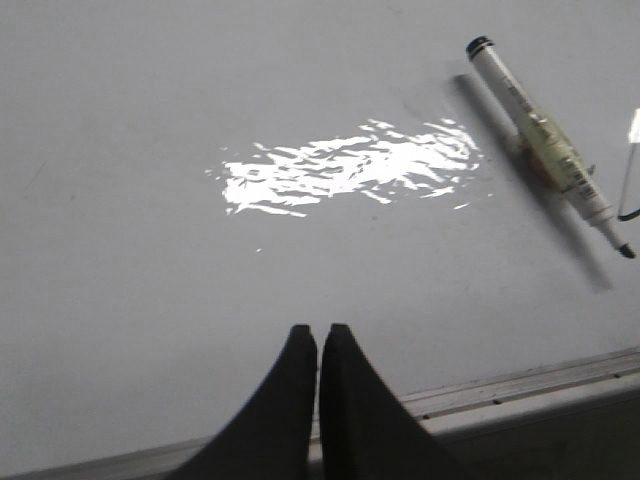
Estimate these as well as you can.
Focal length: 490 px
am i right that the point at (212, 92) is further from camera than the point at (461, 461)
(A) No
(B) Yes
B
Tell me the distance between the camera and the point at (441, 386).
(A) 20.8 cm
(B) 11.3 cm
A
What's the distance to the point at (556, 280) from the camera position?
(A) 51.0 cm
(B) 110.4 cm
(C) 23.5 cm
(D) 10.9 cm
C
The point at (114, 253) further away than the point at (617, 115)?
(A) Yes
(B) No
B
